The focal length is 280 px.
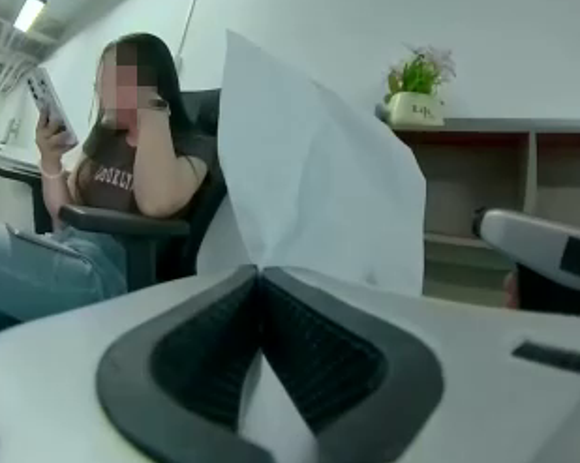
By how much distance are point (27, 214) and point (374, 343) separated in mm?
1085

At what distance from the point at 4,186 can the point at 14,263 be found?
569 mm

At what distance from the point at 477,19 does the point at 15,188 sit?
1512 mm

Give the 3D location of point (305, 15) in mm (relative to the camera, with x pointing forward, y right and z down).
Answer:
(830, 73, -776)

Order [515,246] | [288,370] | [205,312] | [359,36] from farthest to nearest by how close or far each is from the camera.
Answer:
1. [359,36]
2. [515,246]
3. [288,370]
4. [205,312]

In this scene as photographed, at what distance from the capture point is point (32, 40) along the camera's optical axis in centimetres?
260.9

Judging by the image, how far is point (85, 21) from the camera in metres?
2.175

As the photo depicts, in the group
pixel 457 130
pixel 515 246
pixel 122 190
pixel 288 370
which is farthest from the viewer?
pixel 122 190

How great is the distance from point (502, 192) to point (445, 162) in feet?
0.480

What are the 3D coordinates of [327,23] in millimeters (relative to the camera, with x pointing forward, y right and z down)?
(786, 148, -696)

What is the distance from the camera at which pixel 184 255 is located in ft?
2.559

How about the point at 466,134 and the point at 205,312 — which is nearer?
the point at 205,312

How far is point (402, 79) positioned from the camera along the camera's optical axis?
0.553 m

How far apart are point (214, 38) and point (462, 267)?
51.53 inches

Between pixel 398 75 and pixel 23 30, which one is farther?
pixel 23 30

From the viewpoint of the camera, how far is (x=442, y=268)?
25.40 inches

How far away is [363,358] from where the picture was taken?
7.6cm

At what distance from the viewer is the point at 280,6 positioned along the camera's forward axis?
0.886 meters

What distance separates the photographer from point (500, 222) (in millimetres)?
173

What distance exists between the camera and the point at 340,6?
757 mm

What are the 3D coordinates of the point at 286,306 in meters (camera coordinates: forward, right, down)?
(0.109, -0.001, 0.028)

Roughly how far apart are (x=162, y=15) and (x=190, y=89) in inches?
31.93

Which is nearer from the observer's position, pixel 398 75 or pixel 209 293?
pixel 209 293
